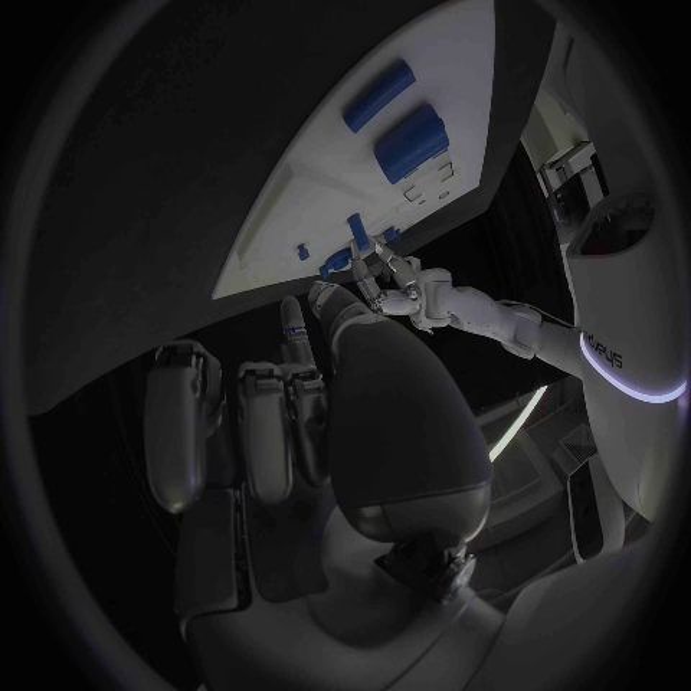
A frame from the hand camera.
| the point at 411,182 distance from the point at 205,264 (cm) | 23.1 |
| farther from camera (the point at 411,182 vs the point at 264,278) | point at 264,278 |
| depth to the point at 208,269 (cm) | 19.3 |
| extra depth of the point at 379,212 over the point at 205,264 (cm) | 6.9 |
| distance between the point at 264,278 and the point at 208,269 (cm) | 9.8 |
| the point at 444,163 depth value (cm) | 14.7 |
